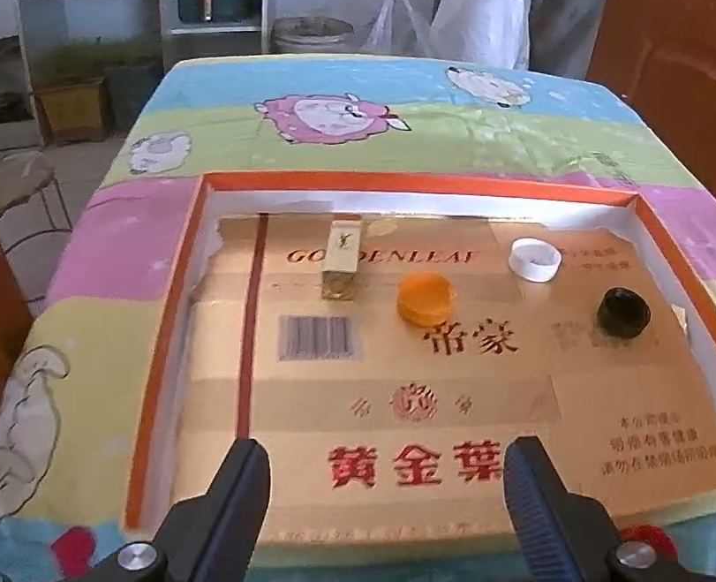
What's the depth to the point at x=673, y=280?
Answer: It's 30.6 cm away.
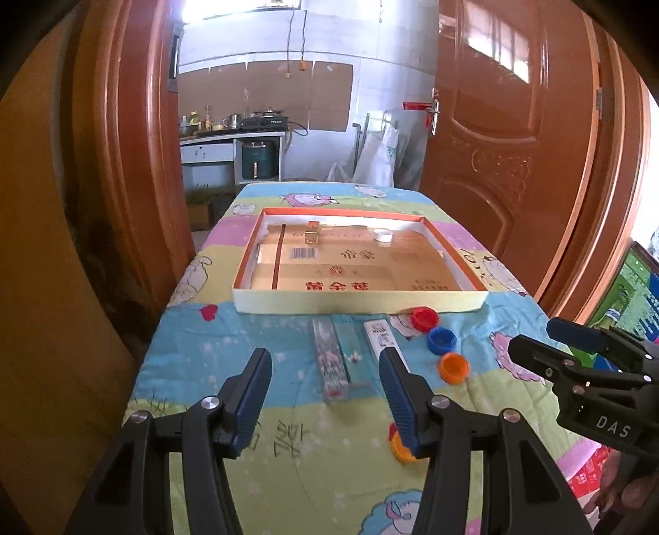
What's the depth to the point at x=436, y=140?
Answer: It's 94.4 cm away.
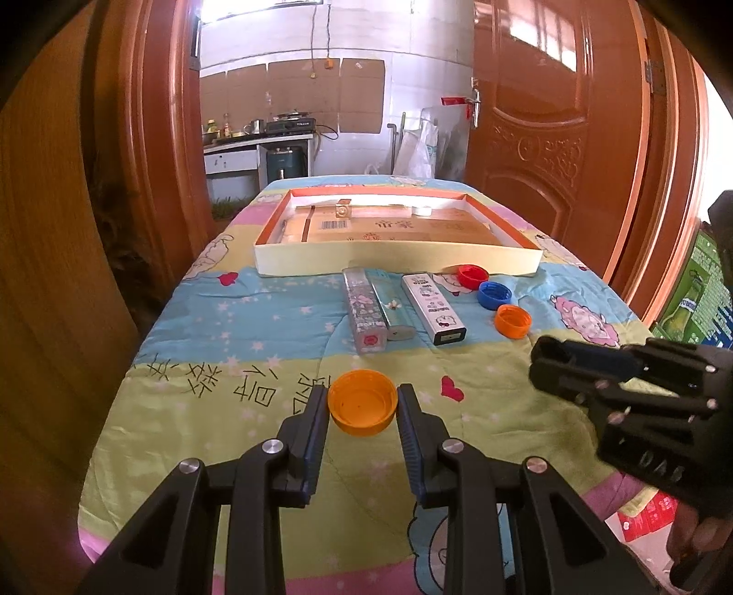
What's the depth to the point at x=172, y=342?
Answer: It's 17.7 cm away.
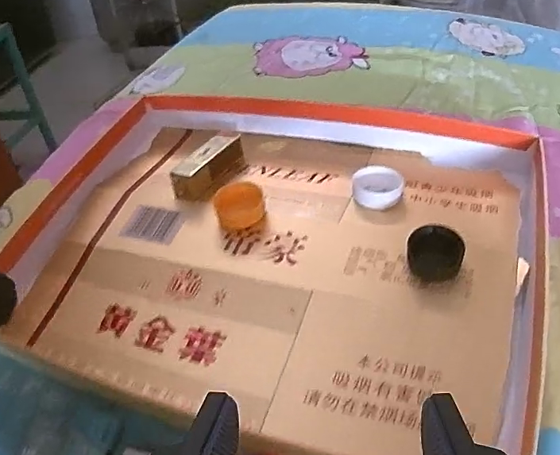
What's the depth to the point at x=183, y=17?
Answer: It's 189.7 cm away.
